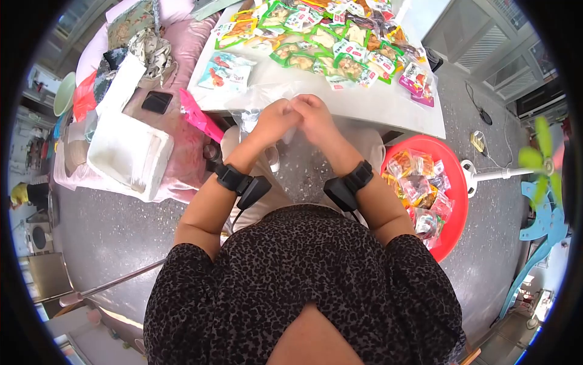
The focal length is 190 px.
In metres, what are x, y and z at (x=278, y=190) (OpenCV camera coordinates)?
(-0.034, 0.022, 0.498)

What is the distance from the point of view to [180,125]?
51.7 cm

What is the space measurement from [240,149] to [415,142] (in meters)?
0.874

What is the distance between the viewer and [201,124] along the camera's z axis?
45.4 cm

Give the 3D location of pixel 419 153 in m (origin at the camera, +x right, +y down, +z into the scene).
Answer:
(0.652, -0.148, 0.778)

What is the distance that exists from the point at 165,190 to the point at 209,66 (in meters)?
0.406

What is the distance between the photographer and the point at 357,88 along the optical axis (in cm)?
42.5

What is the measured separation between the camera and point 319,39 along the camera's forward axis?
16.14 inches

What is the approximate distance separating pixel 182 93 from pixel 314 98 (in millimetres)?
396

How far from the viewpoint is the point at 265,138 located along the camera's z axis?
31.0 cm

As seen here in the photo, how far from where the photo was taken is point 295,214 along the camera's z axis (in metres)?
0.353

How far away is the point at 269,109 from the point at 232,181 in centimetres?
14.1

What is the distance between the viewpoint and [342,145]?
316 mm

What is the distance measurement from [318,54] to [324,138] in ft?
0.944

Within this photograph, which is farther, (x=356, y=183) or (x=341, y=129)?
(x=341, y=129)

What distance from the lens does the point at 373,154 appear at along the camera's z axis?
0.436m

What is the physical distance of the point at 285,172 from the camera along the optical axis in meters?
0.893

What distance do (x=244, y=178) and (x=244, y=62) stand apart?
0.346 m

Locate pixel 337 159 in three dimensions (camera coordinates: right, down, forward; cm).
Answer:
(8.1, -4.2, 32.4)

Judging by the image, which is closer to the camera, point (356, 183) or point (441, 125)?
point (356, 183)
